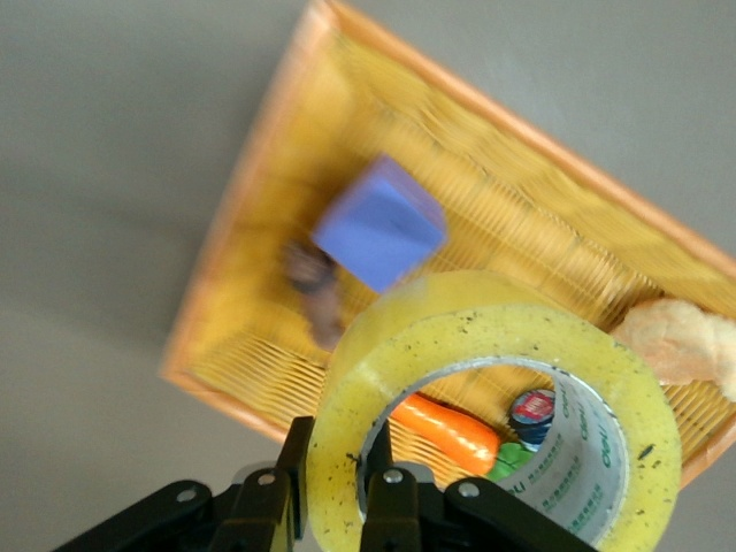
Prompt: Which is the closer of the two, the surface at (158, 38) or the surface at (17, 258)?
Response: The surface at (158, 38)

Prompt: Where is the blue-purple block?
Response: in the basket

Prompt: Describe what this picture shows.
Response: A black gripper holds a roll of yellowish tape above a yellow woven basket containing a blue-purple block, a toy carrot and a few other small items, on a grey surface.

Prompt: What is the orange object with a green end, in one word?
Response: carrot

